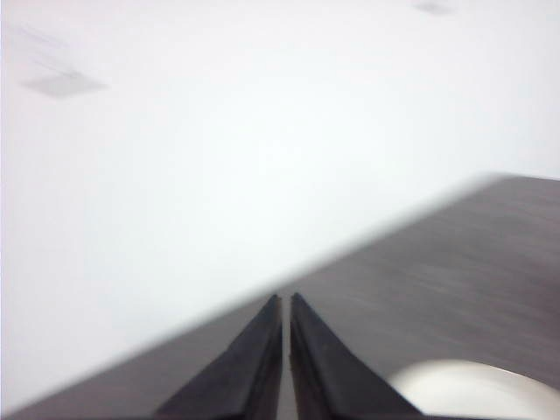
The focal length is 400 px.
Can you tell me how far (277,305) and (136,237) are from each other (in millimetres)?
621

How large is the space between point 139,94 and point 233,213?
26.6cm

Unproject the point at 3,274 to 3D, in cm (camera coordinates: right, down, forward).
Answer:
(-42.8, 9.6, 60.2)

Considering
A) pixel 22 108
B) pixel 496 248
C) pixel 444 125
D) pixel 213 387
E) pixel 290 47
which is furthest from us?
pixel 444 125

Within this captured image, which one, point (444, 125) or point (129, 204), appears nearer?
point (129, 204)

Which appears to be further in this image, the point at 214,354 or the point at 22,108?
the point at 214,354

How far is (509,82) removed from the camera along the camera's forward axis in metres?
1.088

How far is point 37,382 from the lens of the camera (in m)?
0.653

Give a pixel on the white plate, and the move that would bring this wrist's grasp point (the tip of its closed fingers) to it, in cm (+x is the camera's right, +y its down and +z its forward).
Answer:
(472,388), offset (22.9, 19.1, 37.0)

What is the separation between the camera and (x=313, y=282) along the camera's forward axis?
0.837 m

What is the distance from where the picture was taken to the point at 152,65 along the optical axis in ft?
2.053

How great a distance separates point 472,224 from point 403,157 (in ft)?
0.733

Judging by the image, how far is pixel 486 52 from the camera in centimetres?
102.7

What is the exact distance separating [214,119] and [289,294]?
375 mm

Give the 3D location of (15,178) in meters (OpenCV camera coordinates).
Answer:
(-0.394, -0.047, 0.579)

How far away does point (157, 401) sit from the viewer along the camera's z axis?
0.603m

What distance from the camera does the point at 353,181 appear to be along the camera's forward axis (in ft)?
2.983

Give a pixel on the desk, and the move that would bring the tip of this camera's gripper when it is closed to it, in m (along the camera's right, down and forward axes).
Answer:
(490,263), offset (0.387, 0.072, 0.638)

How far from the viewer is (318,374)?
78 millimetres
